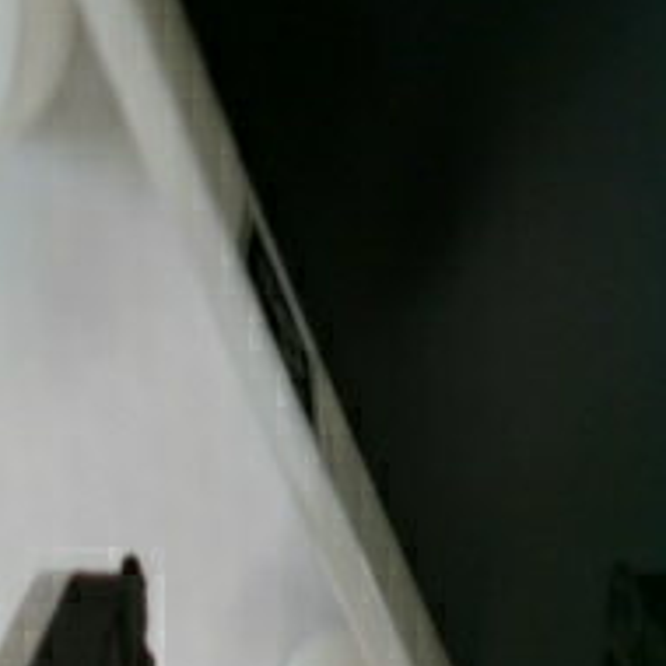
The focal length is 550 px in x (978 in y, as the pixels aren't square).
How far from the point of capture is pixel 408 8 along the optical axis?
0.360 ft

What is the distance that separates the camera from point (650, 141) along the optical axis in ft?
0.394

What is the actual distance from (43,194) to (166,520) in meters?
0.047

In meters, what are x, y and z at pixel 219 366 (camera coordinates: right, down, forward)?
(-0.025, 0.004, 0.122)

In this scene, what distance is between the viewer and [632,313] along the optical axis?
0.127 meters

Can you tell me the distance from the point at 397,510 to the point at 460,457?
16 millimetres

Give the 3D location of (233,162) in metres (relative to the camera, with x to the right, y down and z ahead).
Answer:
(-0.019, -0.018, 0.106)

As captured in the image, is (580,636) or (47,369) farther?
(580,636)

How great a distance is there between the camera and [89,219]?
11.3 centimetres

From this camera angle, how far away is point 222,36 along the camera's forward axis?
107 millimetres

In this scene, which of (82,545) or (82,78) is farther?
(82,545)

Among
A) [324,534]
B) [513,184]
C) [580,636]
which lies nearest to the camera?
[324,534]

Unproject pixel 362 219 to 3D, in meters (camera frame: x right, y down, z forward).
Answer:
(0.006, -0.014, 0.117)

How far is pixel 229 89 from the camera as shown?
0.359 ft

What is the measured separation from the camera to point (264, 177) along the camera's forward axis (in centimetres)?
11.3

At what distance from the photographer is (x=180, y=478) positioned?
126 millimetres

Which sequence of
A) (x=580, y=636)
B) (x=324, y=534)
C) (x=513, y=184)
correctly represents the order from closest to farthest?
1. (x=324, y=534)
2. (x=513, y=184)
3. (x=580, y=636)

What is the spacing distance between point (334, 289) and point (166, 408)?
4.0 cm

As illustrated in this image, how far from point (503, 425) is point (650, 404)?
0.036 metres

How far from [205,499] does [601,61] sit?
0.334ft

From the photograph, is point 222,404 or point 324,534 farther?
point 222,404

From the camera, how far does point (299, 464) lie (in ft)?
0.300

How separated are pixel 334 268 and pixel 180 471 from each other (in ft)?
0.143
